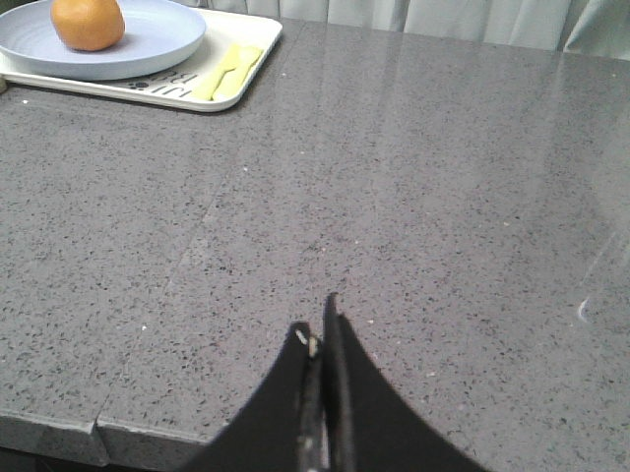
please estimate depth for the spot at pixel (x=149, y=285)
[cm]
30 cm

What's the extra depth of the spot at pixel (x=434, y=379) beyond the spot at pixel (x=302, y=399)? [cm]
19 cm

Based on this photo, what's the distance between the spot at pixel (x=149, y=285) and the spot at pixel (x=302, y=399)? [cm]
24 cm

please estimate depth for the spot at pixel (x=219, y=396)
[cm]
25 cm

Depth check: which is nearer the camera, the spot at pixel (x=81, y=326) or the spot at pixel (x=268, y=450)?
The spot at pixel (x=268, y=450)

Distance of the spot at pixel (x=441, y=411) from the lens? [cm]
25 cm

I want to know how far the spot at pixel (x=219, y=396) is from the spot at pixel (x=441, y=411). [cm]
11 cm

